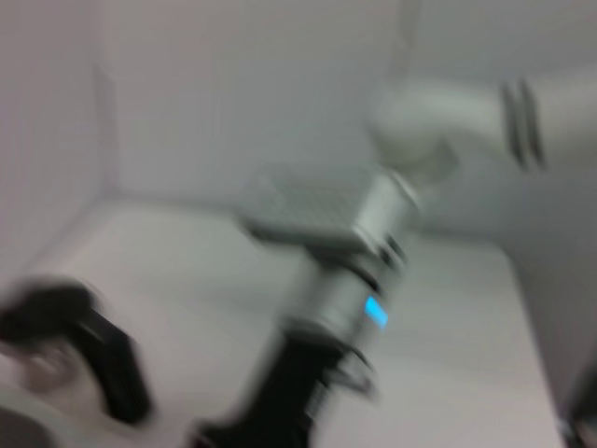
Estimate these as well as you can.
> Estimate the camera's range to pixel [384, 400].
About 21.1 in.
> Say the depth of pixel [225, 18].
About 27.8 in.
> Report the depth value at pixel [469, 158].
About 30.3 in.
